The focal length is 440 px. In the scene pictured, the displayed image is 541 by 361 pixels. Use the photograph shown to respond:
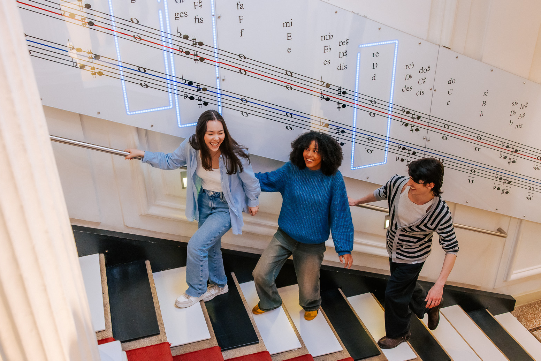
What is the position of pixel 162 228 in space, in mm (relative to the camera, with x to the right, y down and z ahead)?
(-737, 328, 2942)

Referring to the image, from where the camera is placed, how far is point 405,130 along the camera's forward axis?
10.1 ft

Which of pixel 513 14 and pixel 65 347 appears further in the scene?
pixel 513 14

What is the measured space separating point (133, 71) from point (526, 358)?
373 centimetres

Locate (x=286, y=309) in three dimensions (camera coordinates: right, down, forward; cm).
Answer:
(11, 90, 309)

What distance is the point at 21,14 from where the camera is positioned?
2221 millimetres

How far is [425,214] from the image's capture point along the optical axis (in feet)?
8.76

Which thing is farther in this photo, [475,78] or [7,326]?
[475,78]

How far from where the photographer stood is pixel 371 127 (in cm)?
300

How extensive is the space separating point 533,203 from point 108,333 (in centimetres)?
337

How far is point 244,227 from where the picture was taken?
3.12 meters

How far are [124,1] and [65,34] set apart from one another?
362 mm

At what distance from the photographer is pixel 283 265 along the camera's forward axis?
10.6 feet

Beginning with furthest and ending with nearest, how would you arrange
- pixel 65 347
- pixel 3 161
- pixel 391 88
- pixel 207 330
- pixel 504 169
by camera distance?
pixel 504 169, pixel 391 88, pixel 207 330, pixel 65 347, pixel 3 161

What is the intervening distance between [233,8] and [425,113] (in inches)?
58.1

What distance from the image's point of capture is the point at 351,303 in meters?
3.48

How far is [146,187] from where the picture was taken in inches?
111

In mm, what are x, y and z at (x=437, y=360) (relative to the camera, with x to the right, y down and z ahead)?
(1209, 1307, 3269)

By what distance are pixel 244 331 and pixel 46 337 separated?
178 cm

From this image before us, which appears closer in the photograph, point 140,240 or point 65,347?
point 65,347

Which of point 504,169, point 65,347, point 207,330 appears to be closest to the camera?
point 65,347

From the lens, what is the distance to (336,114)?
2.89m

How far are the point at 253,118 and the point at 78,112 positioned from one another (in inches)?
40.5
